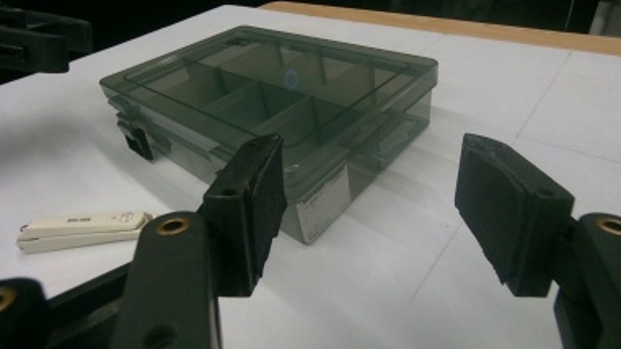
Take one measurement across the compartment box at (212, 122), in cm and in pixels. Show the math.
True size: about 19.2 cm
Edges: (111, 104), (396, 155)
Apparent size = sqrt((396 - 111)^2 + (155 - 104)^2) = 290 px
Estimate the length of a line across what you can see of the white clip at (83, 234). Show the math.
True size: about 1.6 cm
Edges: (82, 216), (85, 245)
Apparent size = sqrt((85 - 82)^2 + (245 - 216)^2) = 29 px
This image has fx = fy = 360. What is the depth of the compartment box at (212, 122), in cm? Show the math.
Distance = focal length * true size / apparent size = 360 * 19.2 / 290 = 23.8 cm
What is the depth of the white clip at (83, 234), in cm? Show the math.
Distance = focal length * true size / apparent size = 360 * 1.6 / 29 = 19.9 cm
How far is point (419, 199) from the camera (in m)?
0.191
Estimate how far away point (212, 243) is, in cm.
7.0
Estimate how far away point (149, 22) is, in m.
0.801
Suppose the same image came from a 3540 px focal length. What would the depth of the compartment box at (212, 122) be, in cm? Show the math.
Distance = focal length * true size / apparent size = 3540 * 19.2 / 290 = 234.4 cm
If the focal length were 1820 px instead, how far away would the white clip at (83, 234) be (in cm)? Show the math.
Distance = focal length * true size / apparent size = 1820 * 1.6 / 29 = 100.4 cm
